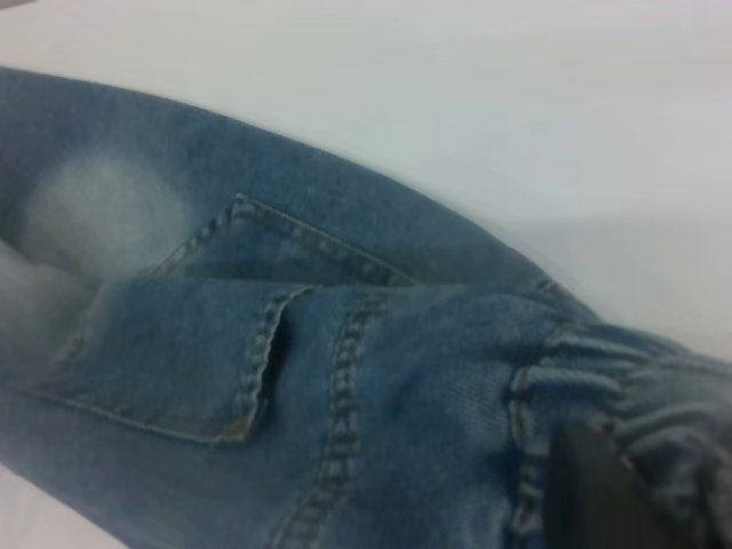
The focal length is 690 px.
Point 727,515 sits 10.9cm from the camera.
